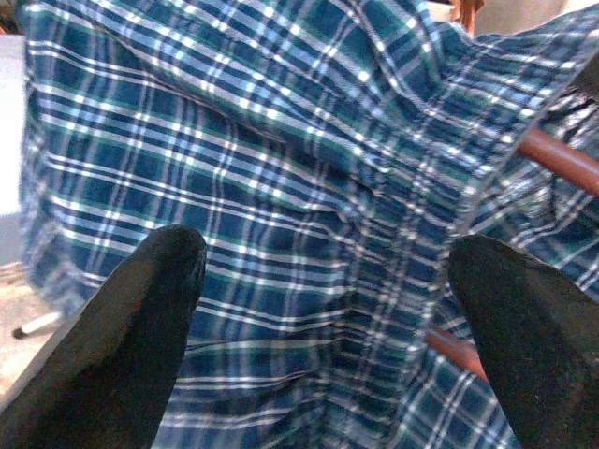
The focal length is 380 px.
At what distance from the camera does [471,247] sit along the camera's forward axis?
0.300 feet

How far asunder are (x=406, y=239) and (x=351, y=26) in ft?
0.251

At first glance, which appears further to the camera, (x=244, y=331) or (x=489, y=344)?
(x=244, y=331)

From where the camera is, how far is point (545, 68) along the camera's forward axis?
0.381 ft

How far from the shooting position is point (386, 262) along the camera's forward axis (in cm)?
13.5

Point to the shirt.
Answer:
[282,187]

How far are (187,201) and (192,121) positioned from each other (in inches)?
1.23

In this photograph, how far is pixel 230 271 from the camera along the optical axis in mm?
144

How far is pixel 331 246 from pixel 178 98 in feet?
0.270

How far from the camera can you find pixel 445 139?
4.84 inches

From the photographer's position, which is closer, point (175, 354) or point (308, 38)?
point (175, 354)

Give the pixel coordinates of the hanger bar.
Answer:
(562, 159)

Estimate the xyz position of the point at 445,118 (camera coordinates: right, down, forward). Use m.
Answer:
(0.047, -0.035, 0.126)

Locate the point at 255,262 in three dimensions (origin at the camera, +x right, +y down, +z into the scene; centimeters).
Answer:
(-1.9, 1.5, 14.5)

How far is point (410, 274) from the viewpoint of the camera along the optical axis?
0.411ft

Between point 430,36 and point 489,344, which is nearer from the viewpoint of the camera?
point 489,344

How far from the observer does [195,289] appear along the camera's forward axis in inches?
3.62

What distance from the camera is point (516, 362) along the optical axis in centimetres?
7.2

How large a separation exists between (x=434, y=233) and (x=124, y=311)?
9.3 centimetres
